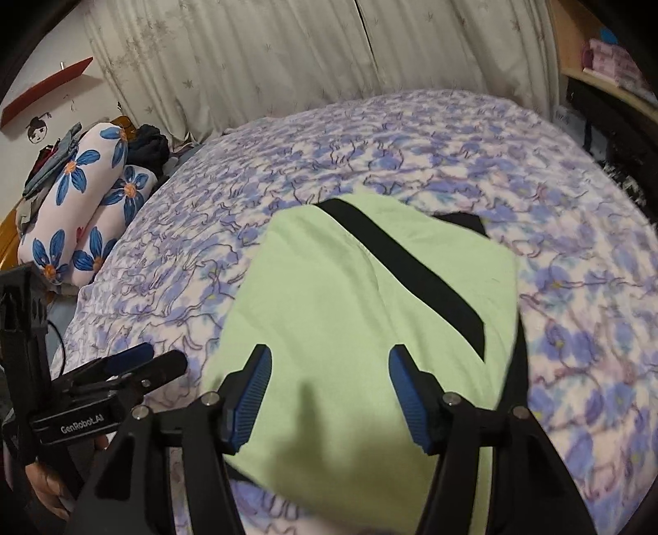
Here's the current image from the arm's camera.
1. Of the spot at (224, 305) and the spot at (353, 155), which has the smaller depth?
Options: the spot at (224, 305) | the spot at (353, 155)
the spot at (224, 305)
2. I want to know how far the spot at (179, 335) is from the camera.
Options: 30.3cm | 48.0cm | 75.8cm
30.3cm
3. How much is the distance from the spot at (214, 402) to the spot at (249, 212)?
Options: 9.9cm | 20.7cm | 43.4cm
43.4cm
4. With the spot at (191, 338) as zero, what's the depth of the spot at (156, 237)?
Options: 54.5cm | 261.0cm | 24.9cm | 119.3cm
24.9cm
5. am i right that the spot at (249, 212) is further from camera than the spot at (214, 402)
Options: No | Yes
Yes
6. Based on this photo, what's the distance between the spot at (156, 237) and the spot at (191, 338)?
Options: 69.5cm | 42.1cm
42.1cm
